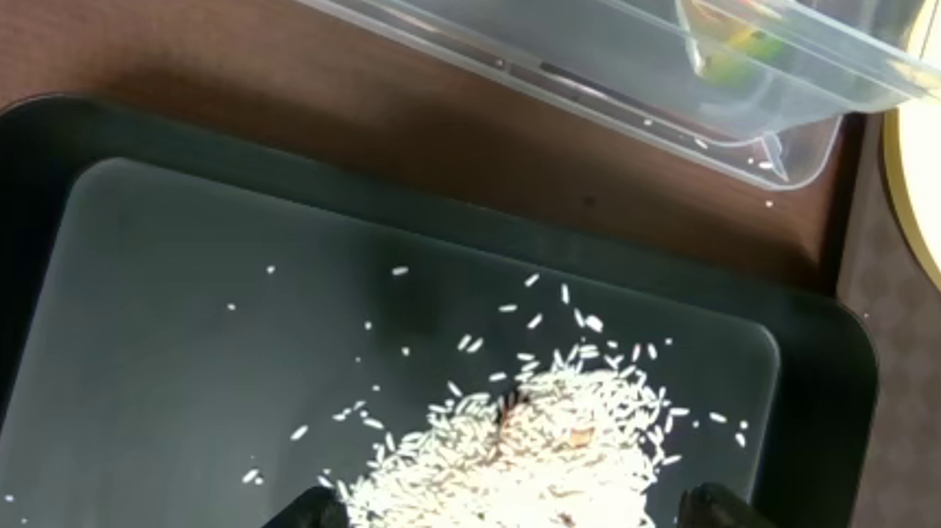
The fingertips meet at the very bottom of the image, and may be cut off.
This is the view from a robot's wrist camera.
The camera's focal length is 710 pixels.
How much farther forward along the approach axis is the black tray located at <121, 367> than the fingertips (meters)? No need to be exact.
Something like 0.11m.
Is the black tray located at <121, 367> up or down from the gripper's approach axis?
Move down.
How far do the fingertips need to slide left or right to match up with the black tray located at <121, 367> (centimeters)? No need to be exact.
12cm to the left, approximately.
